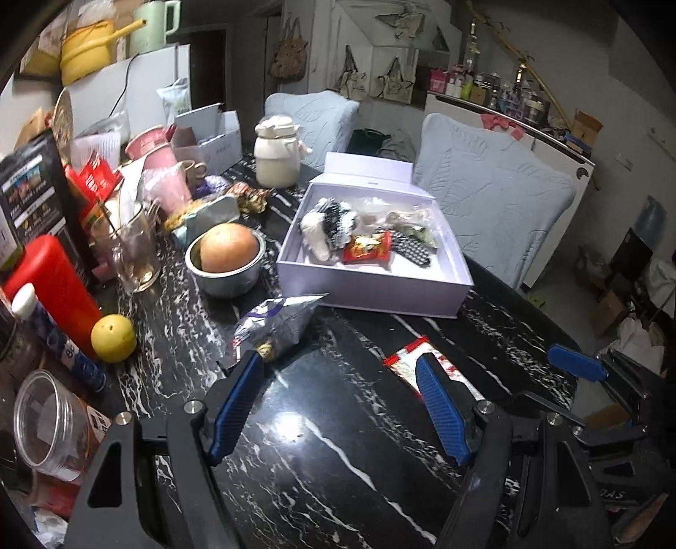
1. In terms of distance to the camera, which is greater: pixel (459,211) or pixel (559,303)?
Pixel (559,303)
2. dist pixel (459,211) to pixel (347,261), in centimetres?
About 42 cm
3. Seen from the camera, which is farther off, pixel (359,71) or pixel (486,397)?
Pixel (359,71)
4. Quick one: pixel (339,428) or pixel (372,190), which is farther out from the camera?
Pixel (372,190)
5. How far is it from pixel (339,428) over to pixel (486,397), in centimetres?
About 16 cm
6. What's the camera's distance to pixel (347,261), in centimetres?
About 36 cm
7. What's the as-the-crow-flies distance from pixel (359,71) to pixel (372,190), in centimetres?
About 207 cm
